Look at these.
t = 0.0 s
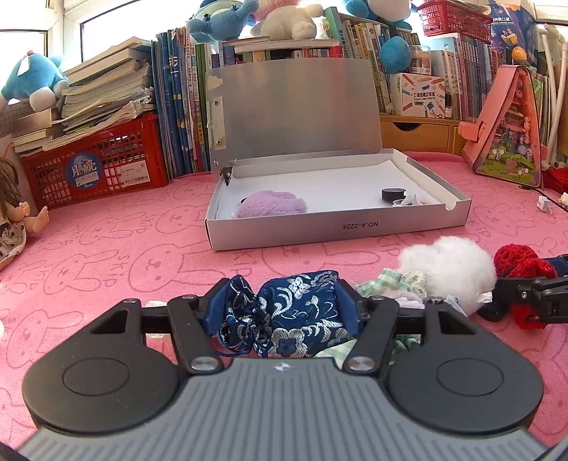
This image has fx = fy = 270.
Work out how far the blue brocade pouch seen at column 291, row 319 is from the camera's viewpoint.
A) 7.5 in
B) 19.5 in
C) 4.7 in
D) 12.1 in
C
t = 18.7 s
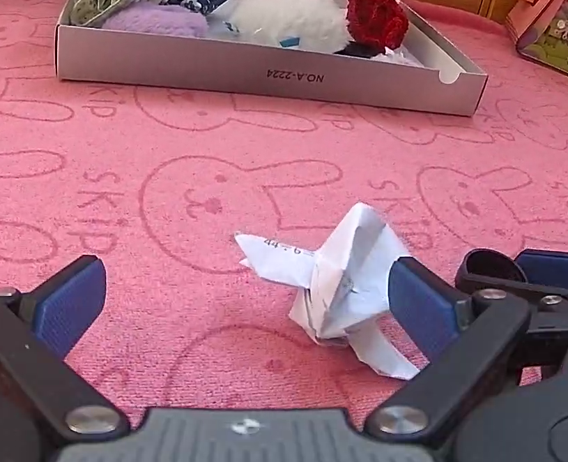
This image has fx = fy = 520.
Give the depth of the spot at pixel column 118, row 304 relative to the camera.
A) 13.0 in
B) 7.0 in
B
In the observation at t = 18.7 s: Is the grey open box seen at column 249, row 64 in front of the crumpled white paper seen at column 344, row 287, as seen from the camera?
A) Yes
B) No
B
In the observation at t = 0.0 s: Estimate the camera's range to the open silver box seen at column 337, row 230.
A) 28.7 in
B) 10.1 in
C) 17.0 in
B
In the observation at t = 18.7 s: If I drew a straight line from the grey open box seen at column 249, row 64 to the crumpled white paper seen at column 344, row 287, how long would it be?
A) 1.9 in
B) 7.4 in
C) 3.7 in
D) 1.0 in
B
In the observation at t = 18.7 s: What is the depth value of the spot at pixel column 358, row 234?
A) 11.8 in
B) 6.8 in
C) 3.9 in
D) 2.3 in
B
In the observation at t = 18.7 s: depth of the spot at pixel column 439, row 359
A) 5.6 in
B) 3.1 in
B
